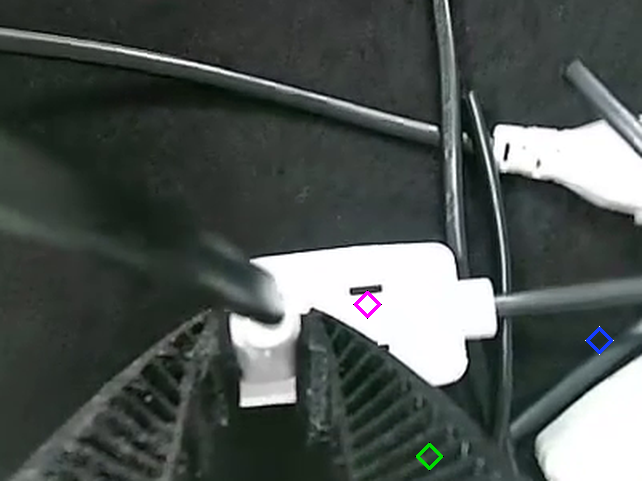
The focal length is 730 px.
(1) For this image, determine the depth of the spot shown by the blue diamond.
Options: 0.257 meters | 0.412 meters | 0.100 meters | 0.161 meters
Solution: 0.161 meters
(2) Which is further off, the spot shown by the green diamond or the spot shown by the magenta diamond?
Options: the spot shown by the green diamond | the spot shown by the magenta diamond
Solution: the spot shown by the magenta diamond
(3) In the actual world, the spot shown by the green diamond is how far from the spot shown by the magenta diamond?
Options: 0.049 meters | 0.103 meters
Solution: 0.049 meters
